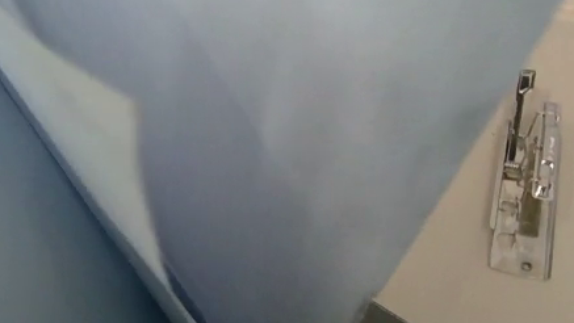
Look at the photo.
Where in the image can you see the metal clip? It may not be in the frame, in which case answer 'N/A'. 526,194
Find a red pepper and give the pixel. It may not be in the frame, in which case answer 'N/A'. N/A
